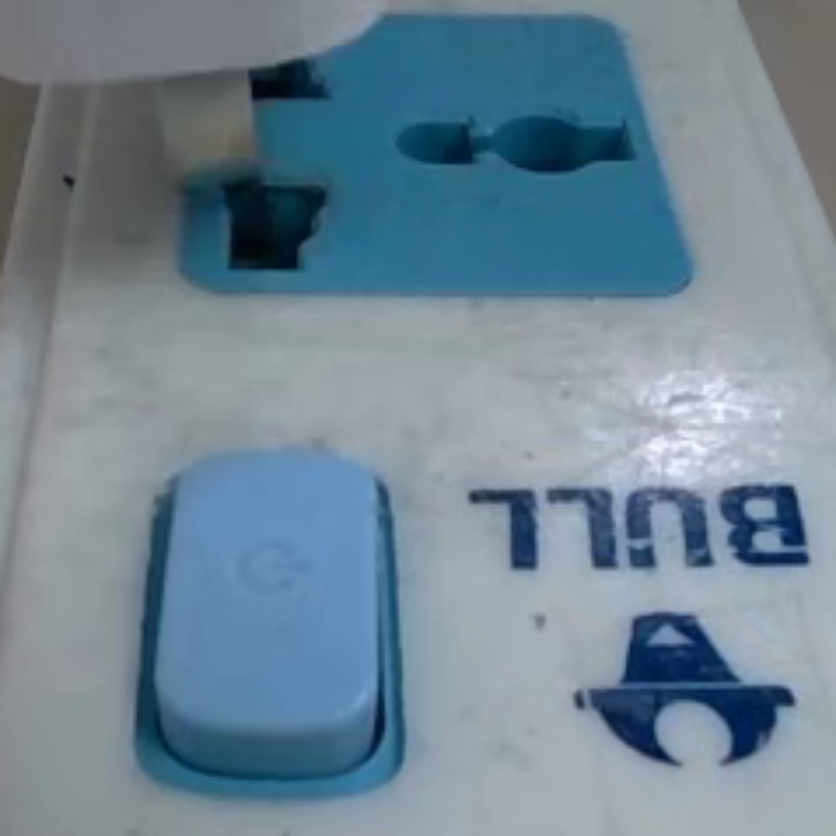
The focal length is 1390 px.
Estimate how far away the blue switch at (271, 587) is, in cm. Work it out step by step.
Real size ~ 1.8 cm
Edges: (271, 449), (271, 795)
Size in the image = 795 - 449 = 346 px
Distance from the camera = focal length * real size / size in the image = 1390 * 1.8 / 346 = 7.2 cm
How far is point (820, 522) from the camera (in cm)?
7.4
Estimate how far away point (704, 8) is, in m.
0.110
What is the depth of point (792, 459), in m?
0.077
